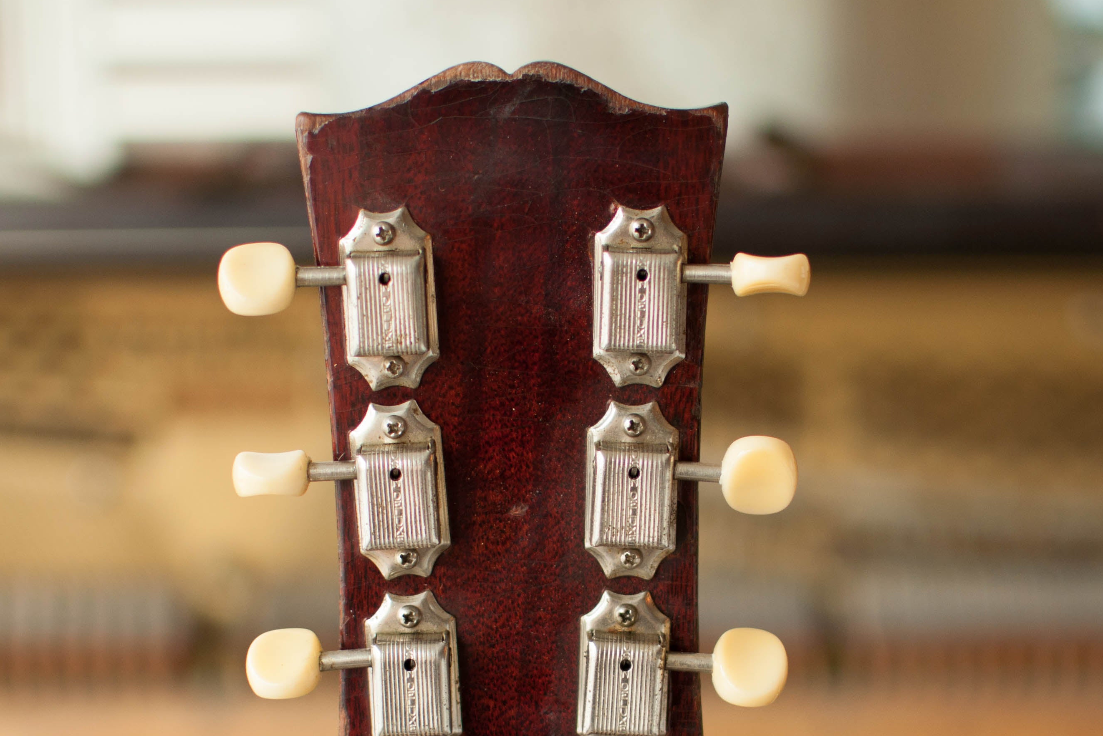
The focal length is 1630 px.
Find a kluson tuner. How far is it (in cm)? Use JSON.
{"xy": [369, 293], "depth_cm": 31.7}
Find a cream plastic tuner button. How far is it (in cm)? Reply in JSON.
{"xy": [750, 474], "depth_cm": 31.2}
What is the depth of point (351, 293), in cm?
31.7
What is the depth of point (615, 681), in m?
0.336
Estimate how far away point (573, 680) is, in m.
0.343
